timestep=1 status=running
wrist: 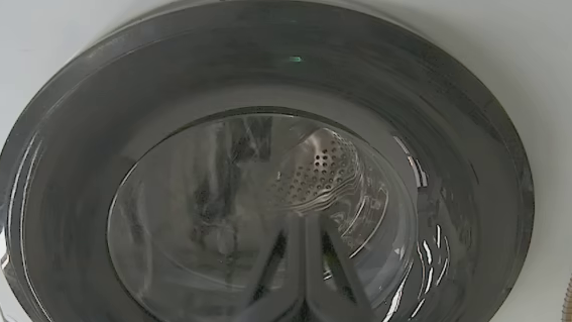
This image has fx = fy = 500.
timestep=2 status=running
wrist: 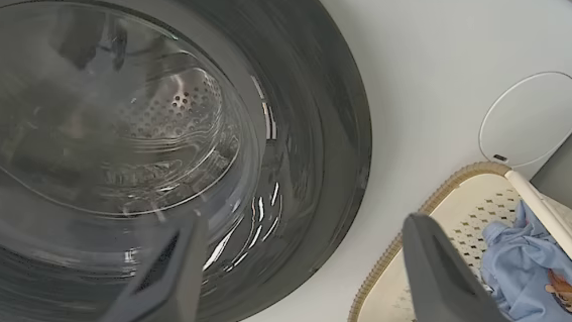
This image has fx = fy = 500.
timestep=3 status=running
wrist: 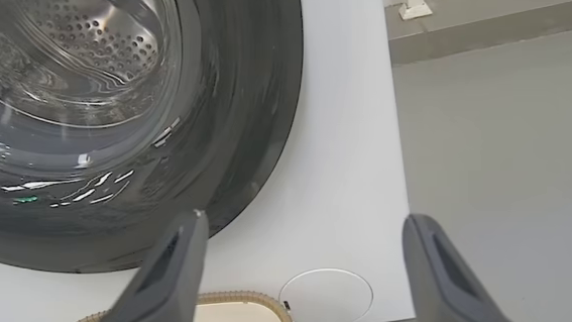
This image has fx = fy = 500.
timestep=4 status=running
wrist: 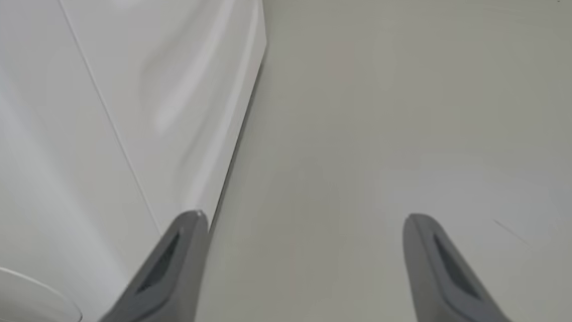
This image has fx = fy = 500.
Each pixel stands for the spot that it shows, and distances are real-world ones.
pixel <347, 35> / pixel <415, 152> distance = 23.1 cm
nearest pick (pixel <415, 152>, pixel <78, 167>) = pixel <78, 167>
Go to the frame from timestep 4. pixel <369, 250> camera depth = 43.1 cm
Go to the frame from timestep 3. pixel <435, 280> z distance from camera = 8.4 cm
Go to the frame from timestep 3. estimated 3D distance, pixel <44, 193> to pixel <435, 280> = 44.4 cm
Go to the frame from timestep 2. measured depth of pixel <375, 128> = 45.0 cm
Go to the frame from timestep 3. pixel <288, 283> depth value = 53.6 cm
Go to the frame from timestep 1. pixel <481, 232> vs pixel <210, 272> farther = pixel <210, 272>
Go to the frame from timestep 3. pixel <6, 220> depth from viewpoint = 46.1 cm
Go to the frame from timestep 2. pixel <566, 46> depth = 43.0 cm
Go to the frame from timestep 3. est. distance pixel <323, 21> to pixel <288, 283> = 28.9 cm
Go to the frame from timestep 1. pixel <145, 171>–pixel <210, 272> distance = 15.5 cm
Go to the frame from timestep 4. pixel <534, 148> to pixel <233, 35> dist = 32.3 cm
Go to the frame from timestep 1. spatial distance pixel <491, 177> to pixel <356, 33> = 16.4 cm
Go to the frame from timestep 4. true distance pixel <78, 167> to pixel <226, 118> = 24.5 cm
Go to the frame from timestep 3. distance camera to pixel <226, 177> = 41.0 cm
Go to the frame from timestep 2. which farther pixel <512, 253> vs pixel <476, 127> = pixel <476, 127>
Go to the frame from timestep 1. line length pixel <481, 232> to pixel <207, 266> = 27.3 cm
